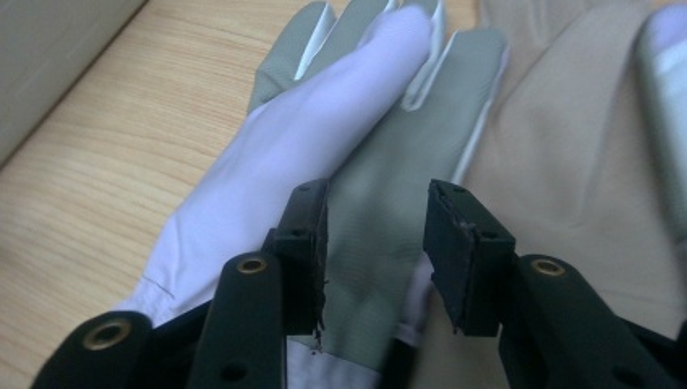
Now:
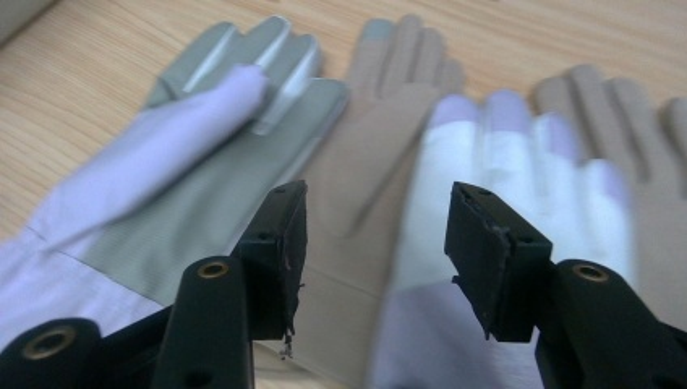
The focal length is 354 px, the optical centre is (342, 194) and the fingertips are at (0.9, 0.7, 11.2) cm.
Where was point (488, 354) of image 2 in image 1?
out of view
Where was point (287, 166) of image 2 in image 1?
[466, 140]
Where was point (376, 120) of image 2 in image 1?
[560, 65]
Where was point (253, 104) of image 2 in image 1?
[422, 56]
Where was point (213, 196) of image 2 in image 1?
[381, 197]
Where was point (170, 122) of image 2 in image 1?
[306, 104]
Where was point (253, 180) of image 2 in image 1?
[430, 165]
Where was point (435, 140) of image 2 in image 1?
[676, 65]
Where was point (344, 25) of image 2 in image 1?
out of view
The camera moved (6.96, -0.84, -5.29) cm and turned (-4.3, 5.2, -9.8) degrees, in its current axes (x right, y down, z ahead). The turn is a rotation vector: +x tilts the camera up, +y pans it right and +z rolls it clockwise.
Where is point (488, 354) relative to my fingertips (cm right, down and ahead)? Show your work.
In image 1: out of view, so can't triangulate
Depth: about 13.6 cm
Right of the camera = (x - centre x) * depth / focal length = (488 - 342) * 13.6 / 354 = 5.6 cm
Down from the camera = (y - centre y) * depth / focal length = (354 - 194) * 13.6 / 354 = 6.1 cm
From the fingertips = (right, down, depth) - fingertips = (5.6, 6.1, 13.6) - (0.9, 0.7, 11.2) = (4.7, 5.4, 2.4) cm
Between the fingers? no
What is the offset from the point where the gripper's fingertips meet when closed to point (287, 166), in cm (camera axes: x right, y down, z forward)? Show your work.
In image 1: (466, 140)
Lens distortion: small
Without the rotation = (466, 140) rotated by (4.3, -5.2, 9.8) degrees = (442, 133)
Shift in x = 442 - 287 = 155 px
Pixels from centre = 442 - 342 = 100 px
Depth = (focal length * move right - pixels from centre * move ahead) / shift = (354 * 6.96 - 100 * (-5.29)) / 155 = (2463.84 - (-529)) / 155 = 2992.84 / 155 = 19.3 cm
Right of the camera = (x - centre x) * depth / focal length = (287 - 342) * 19.3 / 354 = -3.0 cm
Down from the camera = (y - centre y) * depth / focal length = (166 - 194) * 19.3 / 354 = -1.5 cm
From the fingertips = (right, down, depth) - fingertips = (-3.0, -1.5, 19.3) - (0.9, 0.7, 11.2) = (-3.9, -2.2, 8.1) cm
Between the fingers? no
